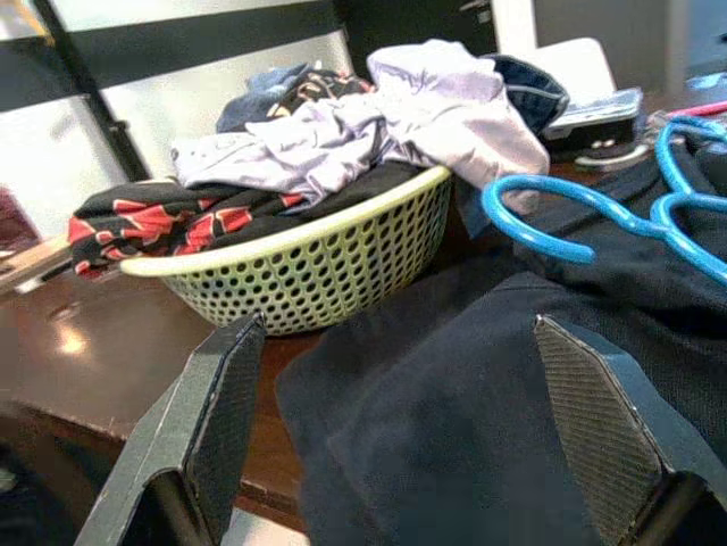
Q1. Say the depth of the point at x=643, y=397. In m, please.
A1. About 0.076 m

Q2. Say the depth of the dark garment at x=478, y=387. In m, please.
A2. About 0.184 m

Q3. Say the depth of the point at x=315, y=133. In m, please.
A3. About 0.327 m

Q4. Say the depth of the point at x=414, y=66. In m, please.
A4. About 0.344 m

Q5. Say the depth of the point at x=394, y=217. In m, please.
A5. About 0.294 m

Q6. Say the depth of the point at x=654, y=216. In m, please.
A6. About 0.174 m

